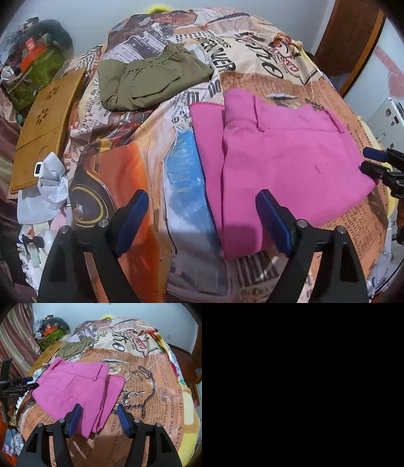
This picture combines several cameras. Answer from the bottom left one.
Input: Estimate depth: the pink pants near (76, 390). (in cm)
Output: Close to 15.4 cm.
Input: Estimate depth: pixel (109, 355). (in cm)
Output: Close to 30.2 cm.
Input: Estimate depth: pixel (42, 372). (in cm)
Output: Close to 39.3 cm.
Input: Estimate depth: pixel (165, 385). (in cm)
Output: Close to 17.7 cm.
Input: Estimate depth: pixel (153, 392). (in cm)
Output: Close to 18.5 cm.
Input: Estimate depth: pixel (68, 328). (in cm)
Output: Close to 126.8 cm.
